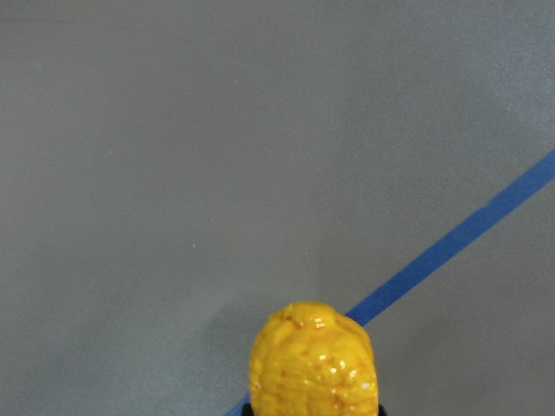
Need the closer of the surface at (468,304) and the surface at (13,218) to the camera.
the surface at (468,304)

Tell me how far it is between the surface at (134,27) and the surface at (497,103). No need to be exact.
0.18 m

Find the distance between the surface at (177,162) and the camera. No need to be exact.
0.20 m

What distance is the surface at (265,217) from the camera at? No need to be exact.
0.20 m

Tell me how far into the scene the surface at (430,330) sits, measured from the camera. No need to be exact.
0.19 m

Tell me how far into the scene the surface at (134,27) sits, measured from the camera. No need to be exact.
0.20 m

